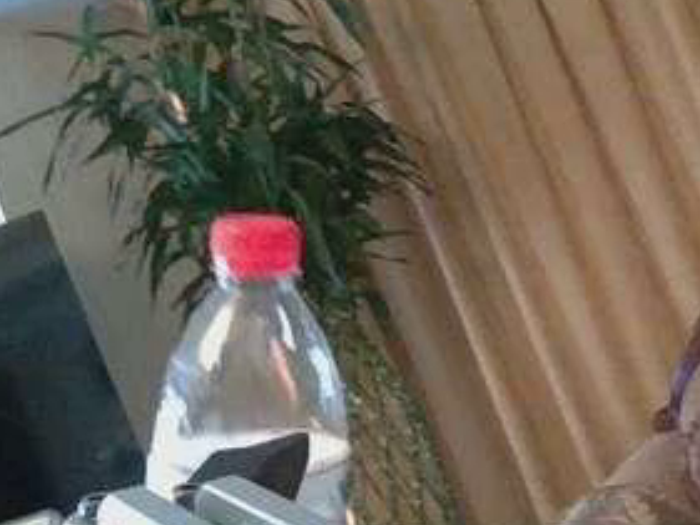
Pixel (8, 165) is at a depth of 288 centimetres.
Seen from the camera, pixel (115, 190) lies at a depth of 308 centimetres.
From the lens, pixel (143, 143) is about 251 centimetres away.
